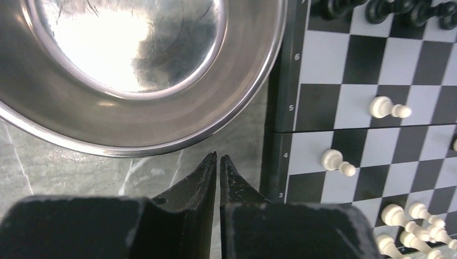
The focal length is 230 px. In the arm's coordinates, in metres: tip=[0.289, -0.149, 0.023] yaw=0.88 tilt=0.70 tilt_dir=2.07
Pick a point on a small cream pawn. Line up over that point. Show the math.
Small cream pawn: at (419, 212)
Going straight down, the gripper lands at: (212, 150)
Error right in the picture: about 0.188 m
Error up in the picture: about -0.069 m
Picture right, in the arm's axes = (cos(yaw), sin(yaw)) = (cos(0.88), sin(0.88)) = (0.637, 0.771)
Picture up, in the arm's axes = (-sin(yaw), cos(yaw)) = (-0.771, 0.637)
Move = error right * picture right + error up * picture up = 0.188 * (0.637, 0.771) + (-0.069) * (-0.771, 0.637) = (0.173, 0.101) m
Target = tip + move = (0.289, -0.149) + (0.173, 0.101) = (0.462, -0.048) m
Length of the move = sqrt(0.173^2 + 0.101^2) = 0.200 m
Lined up already (within 0.02 m)? 0.200 >= 0.02, so no
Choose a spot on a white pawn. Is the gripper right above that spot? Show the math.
White pawn: at (332, 161)
Going straight down, the gripper lands at: (212, 150)
Error right in the picture: about 0.082 m
Error up in the picture: about -0.008 m
Picture right, in the arm's axes = (cos(yaw), sin(yaw)) = (cos(0.88), sin(0.88)) = (0.637, 0.771)
Picture up, in the arm's axes = (-sin(yaw), cos(yaw)) = (-0.771, 0.637)
Move = error right * picture right + error up * picture up = 0.082 * (0.637, 0.771) + (-0.008) * (-0.771, 0.637) = (0.058, 0.058) m
Target = tip + move = (0.289, -0.149) + (0.058, 0.058) = (0.347, -0.091) m
Length of the move = sqrt(0.058^2 + 0.058^2) = 0.082 m
Lined up (within 0.02 m)? 0.082 >= 0.02, so no
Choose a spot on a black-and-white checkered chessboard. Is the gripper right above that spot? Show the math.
Black-and-white checkered chessboard: at (351, 60)
Going straight down, the gripper lands at: (212, 150)
Error right in the picture: about 0.089 m
Error up in the picture: about 0.062 m
Picture right, in the arm's axes = (cos(yaw), sin(yaw)) = (cos(0.88), sin(0.88)) = (0.637, 0.771)
Picture up, in the arm's axes = (-sin(yaw), cos(yaw)) = (-0.771, 0.637)
Move = error right * picture right + error up * picture up = 0.089 * (0.637, 0.771) + 0.062 * (-0.771, 0.637) = (0.009, 0.108) m
Target = tip + move = (0.289, -0.149) + (0.009, 0.108) = (0.298, -0.041) m
Length of the move = sqrt(0.009^2 + 0.108^2) = 0.108 m
Lined up (within 0.02 m)? 0.108 >= 0.02, so no
